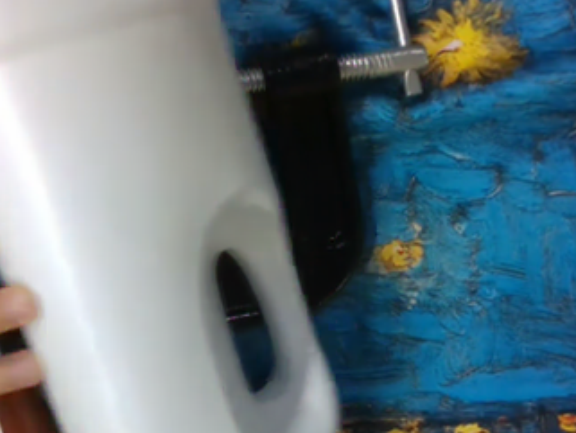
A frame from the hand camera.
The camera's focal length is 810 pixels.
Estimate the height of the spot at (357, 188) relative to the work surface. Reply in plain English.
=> Measured up from the work surface, the spot at (357, 188) is at 0.000 m.
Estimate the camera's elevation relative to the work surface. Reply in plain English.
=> The camera is 0.421 m above the work surface.
